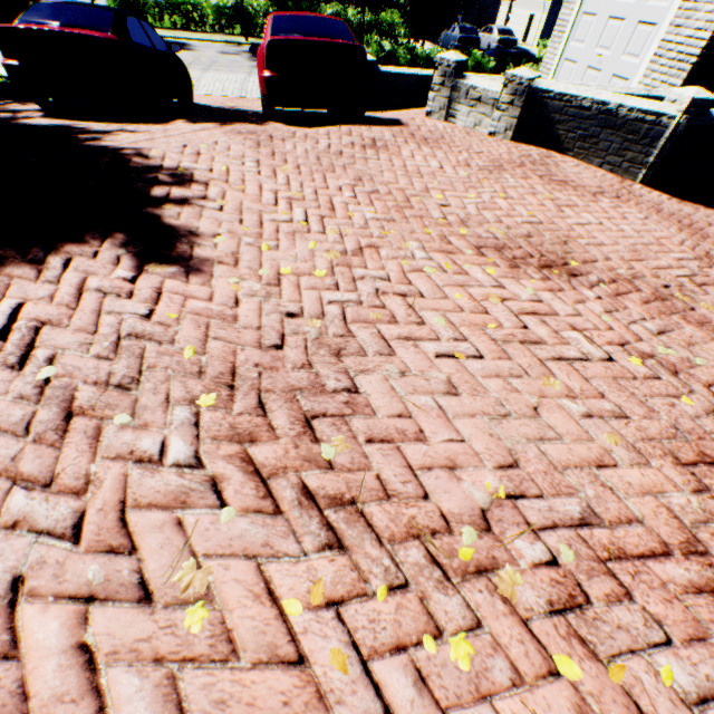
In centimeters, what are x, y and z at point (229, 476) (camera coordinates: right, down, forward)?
(-63, 59, 175)

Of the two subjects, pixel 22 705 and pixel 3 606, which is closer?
pixel 22 705

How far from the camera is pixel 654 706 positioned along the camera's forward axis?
1377mm

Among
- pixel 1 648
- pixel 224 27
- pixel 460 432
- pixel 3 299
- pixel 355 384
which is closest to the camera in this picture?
pixel 1 648

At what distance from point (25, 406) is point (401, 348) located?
218cm

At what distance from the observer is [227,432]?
1.90m

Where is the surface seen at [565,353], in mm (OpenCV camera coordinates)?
(1542, -29, 2646)

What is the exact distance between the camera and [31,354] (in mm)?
2160

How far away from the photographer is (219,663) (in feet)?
4.27

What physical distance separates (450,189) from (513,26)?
160 ft

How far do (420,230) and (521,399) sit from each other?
208 cm

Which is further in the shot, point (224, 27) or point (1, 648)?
point (224, 27)

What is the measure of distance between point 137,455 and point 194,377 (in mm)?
526

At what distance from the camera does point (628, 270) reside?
3.62 meters

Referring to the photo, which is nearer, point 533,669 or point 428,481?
point 533,669

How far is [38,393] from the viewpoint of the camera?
6.49 feet

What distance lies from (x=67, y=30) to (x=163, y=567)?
823 cm

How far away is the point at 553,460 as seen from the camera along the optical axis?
2039 mm

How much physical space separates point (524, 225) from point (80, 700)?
4695mm

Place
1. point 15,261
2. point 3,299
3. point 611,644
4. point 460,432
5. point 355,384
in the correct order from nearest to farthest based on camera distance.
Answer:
point 611,644
point 460,432
point 355,384
point 3,299
point 15,261

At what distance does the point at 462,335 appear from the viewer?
2.63 metres

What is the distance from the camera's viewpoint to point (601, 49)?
880 cm

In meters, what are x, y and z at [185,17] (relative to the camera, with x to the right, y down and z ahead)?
(-10.75, -21.32, 22.41)
